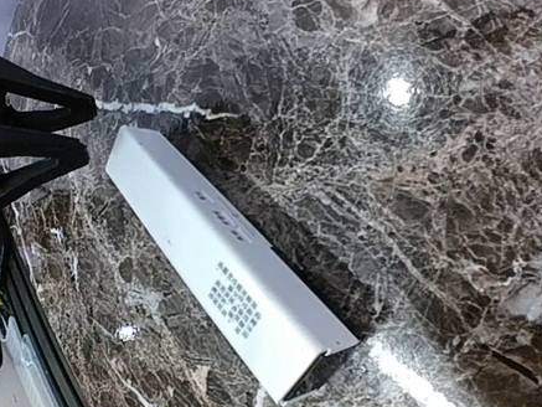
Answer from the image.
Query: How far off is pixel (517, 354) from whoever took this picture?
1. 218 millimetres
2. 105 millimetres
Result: 2
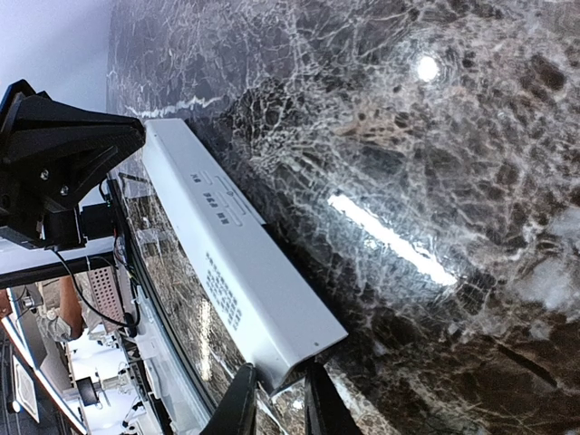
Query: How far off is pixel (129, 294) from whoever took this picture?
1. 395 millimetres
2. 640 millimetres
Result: 2
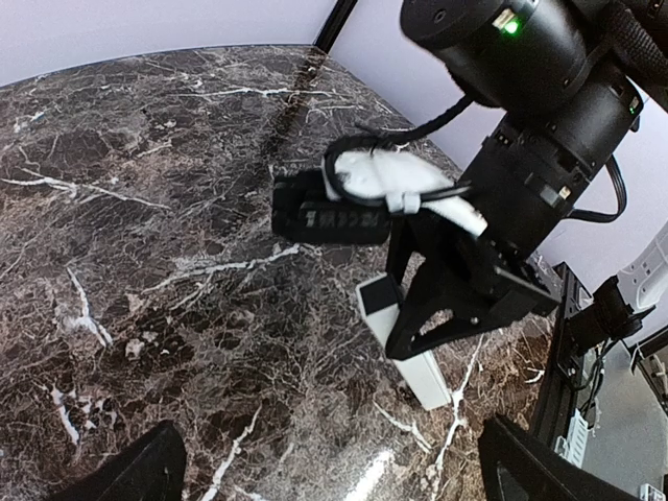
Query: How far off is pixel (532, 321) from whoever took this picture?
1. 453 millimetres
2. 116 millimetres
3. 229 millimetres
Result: 1
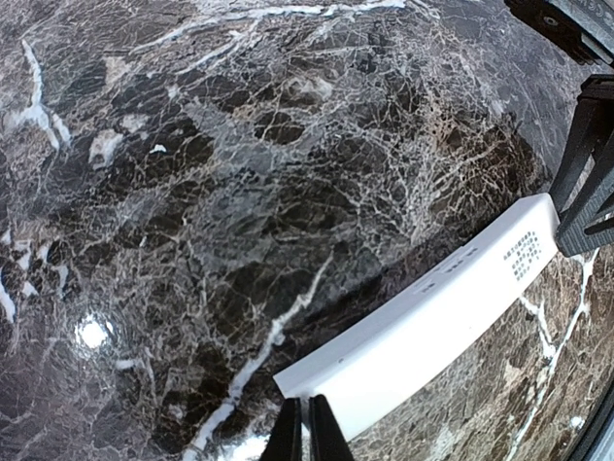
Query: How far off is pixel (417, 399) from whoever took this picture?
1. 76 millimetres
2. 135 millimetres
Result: 2
